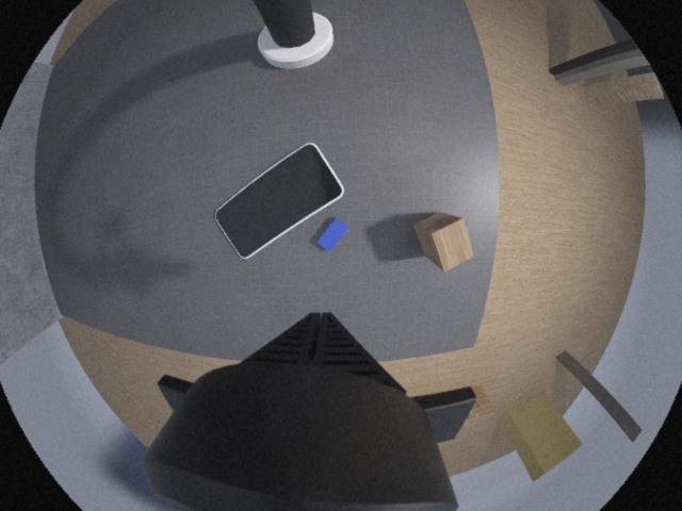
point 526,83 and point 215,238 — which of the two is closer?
point 215,238

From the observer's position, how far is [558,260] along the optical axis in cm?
113.9

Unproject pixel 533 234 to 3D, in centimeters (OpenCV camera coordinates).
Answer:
(124.3, -13.4, 108.6)

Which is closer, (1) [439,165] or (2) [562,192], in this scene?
(1) [439,165]

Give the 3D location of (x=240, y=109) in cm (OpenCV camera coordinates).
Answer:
(-12.0, -17.5, 21.2)

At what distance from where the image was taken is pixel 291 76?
20.2 cm

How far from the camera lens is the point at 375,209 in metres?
0.249

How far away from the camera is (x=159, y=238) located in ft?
0.834

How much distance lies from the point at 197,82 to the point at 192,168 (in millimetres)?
125

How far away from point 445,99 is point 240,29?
0.956 ft

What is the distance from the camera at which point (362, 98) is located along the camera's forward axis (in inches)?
8.35

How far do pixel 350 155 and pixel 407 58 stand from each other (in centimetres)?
15.6

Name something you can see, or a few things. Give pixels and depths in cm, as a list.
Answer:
- block [333, 234]: 24.6 cm
- phone [278, 200]: 23.7 cm

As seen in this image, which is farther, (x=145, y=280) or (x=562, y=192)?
(x=562, y=192)

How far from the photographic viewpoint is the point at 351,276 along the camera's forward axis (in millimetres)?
271

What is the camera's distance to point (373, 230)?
0.256 meters

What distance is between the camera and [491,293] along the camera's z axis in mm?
1191

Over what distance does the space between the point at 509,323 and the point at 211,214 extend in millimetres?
1803
